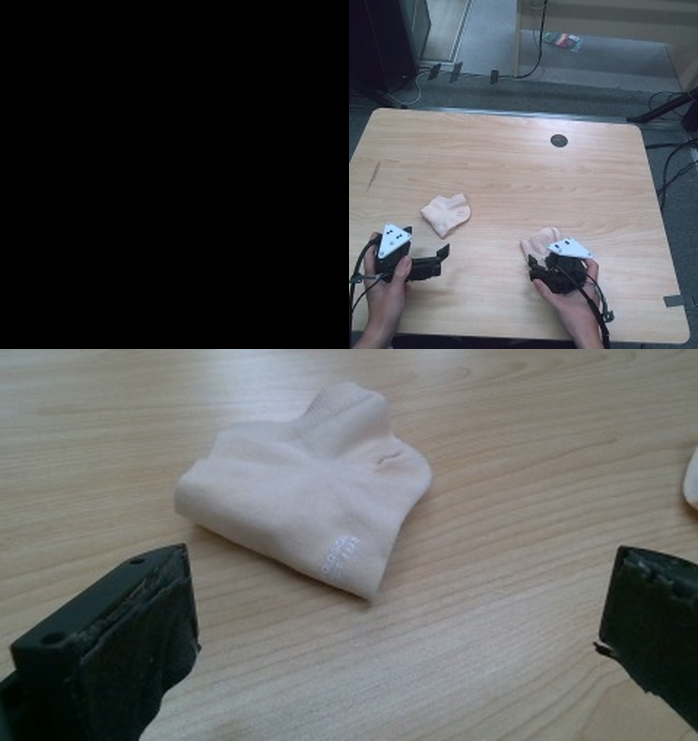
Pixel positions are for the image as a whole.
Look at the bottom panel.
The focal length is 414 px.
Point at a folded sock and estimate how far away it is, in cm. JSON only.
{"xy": [308, 505], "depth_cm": 15.7}
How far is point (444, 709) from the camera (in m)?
0.133
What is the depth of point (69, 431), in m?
0.197
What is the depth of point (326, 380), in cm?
25.4
